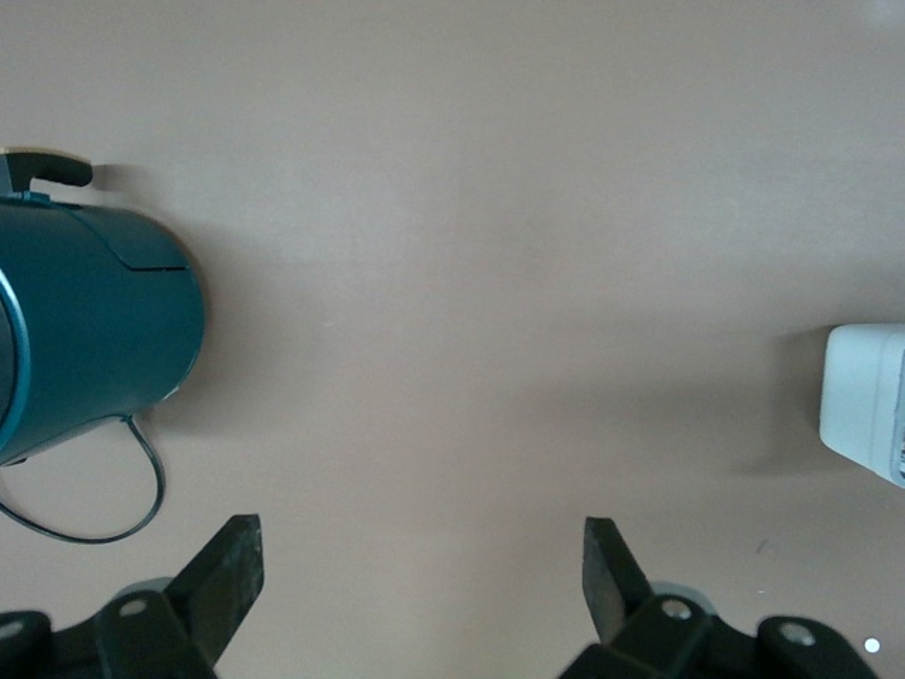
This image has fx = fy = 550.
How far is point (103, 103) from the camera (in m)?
0.590
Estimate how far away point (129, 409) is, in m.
0.536
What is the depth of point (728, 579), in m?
0.653
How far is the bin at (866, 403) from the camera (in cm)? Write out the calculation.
Actual size ≈ 14.4 cm
Opposite edges: (861, 324), (861, 464)
Apparent size = 464 - 324 = 140 px
Depth = focal length · actual size / apparent size = 550 · 14.4 / 140 = 56.6 cm
